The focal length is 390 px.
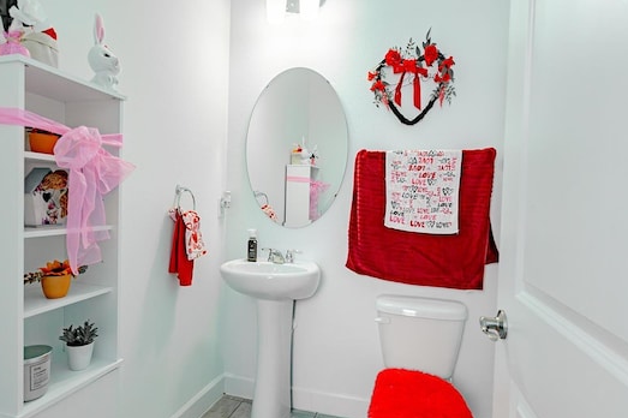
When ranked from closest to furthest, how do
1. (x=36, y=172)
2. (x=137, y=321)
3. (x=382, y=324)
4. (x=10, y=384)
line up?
(x=10, y=384), (x=36, y=172), (x=137, y=321), (x=382, y=324)

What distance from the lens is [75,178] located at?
1080mm

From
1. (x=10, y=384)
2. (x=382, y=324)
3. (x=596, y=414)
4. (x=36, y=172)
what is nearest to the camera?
(x=596, y=414)

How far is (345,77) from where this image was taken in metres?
2.16

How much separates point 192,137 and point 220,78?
1.54 feet

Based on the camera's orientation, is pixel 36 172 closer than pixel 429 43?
Yes

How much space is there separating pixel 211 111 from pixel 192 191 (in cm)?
50

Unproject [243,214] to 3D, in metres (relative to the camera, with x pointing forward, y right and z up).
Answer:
(2.34, -0.43, -0.03)

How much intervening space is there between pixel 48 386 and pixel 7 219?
515 mm

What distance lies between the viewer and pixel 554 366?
0.57 meters

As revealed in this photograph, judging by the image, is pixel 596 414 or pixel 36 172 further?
pixel 36 172

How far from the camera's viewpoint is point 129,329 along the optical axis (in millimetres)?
1583

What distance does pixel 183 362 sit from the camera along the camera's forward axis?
1974 mm

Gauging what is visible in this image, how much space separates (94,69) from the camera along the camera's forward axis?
4.13ft

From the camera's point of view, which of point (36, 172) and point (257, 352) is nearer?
point (36, 172)

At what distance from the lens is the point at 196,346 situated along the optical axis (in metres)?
2.09

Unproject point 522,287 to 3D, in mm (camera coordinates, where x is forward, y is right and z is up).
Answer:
(754, 395, -150)

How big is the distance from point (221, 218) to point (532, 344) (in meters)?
1.91

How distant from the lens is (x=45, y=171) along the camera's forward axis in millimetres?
1145

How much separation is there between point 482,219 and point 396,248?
419mm

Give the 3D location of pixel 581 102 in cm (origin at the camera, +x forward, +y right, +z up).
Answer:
(52, 35, 14)

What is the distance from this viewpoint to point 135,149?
1596 millimetres

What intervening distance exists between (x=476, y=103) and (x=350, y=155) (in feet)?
2.20
